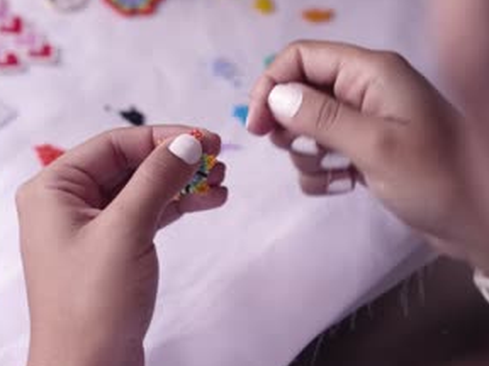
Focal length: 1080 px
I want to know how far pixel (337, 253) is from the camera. ~53 centimetres
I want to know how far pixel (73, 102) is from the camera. ~59 centimetres
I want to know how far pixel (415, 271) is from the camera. ~54 centimetres
